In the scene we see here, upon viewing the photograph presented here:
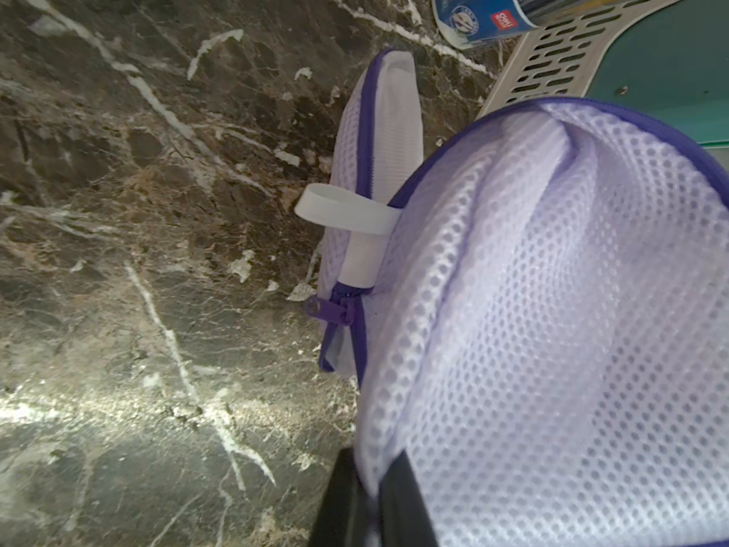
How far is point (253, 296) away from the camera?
25.9cm

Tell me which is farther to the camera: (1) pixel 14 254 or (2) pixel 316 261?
(2) pixel 316 261

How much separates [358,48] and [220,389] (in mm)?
227

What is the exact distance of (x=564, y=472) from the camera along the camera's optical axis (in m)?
0.10

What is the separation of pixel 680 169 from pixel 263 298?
0.22 metres

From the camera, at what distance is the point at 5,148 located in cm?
17.9

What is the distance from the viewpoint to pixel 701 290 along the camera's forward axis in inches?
4.01

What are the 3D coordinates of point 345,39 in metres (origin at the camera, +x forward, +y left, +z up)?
(0.264, 0.013, 0.148)

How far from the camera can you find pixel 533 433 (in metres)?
0.10

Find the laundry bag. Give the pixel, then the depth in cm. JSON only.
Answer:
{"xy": [590, 347], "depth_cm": 10.8}

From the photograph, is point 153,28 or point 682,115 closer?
point 153,28

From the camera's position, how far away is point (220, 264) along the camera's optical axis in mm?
243

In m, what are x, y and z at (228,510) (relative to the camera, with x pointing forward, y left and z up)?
(0.276, 0.087, -0.141)

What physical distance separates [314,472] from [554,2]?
34.1 centimetres

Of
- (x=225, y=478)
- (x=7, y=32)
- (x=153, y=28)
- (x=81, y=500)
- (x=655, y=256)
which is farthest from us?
(x=225, y=478)

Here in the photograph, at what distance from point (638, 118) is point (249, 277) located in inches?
8.36

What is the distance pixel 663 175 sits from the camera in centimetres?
10.6

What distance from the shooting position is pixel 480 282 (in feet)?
0.32
